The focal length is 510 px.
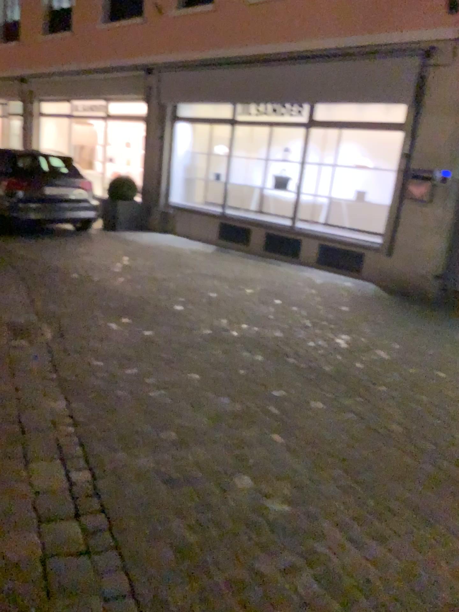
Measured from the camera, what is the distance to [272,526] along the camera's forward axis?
2.06 meters

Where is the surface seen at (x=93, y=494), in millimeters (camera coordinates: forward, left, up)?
(2156, 570, -823)

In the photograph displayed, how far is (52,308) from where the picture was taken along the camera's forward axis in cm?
470

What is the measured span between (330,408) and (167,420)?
102 centimetres

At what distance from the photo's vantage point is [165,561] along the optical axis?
72.4 inches

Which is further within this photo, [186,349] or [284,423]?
[186,349]

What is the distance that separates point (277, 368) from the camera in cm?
376

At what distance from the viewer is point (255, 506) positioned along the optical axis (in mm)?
2166

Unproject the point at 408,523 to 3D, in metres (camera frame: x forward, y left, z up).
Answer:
(2.12, -0.75, -0.93)

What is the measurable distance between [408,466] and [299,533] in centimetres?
83

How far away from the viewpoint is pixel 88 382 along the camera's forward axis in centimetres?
325

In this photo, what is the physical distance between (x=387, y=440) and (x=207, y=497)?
1.14 metres

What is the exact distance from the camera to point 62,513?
6.64 feet

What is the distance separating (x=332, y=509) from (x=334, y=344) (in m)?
2.32

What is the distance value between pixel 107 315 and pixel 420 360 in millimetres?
2721

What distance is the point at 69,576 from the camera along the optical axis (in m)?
1.73

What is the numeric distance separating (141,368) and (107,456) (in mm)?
1151

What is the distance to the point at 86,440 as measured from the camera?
8.43ft

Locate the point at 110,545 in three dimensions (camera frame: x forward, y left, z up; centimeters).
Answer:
(189, 44, -91)
